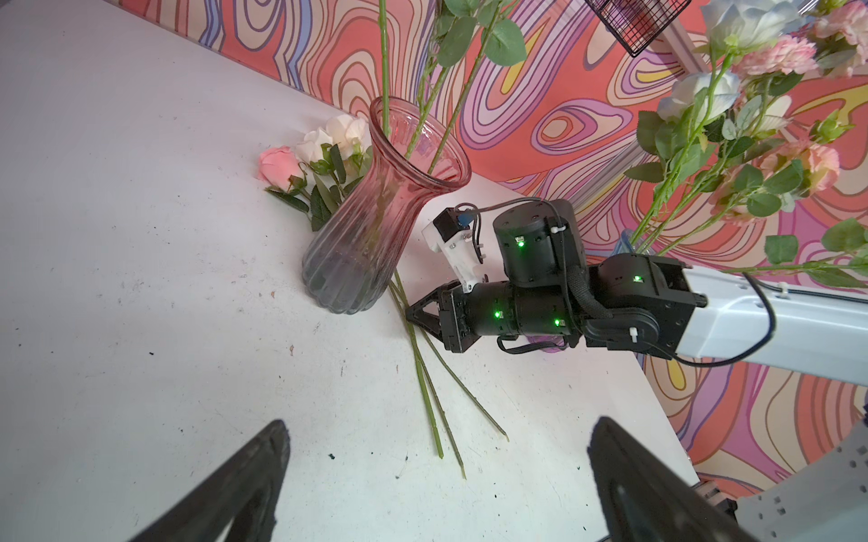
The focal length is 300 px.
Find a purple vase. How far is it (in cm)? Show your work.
Position in the image: (354, 251)
Edge pixels: (345, 312), (430, 118)
Apparent size = √((430 - 345)² + (312 - 118)²) = 212 px
Actual size ≈ 21.6 cm
Distance = focal length × actual size / apparent size = 300 × 21.6 / 212 = 30.6 cm
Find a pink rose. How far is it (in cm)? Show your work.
Position in the image: (278, 164)
Edge pixels: (266, 181), (292, 152)
Apparent size = √((292 - 266)² + (181 - 152)²) = 39 px
Actual size ≈ 4.9 cm
Distance = focal length × actual size / apparent size = 300 × 4.9 / 39 = 37.7 cm
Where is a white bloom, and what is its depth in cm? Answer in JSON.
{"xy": [697, 81], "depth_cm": 36.6}
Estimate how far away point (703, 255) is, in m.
0.709
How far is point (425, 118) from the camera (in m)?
0.277
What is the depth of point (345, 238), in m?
0.298
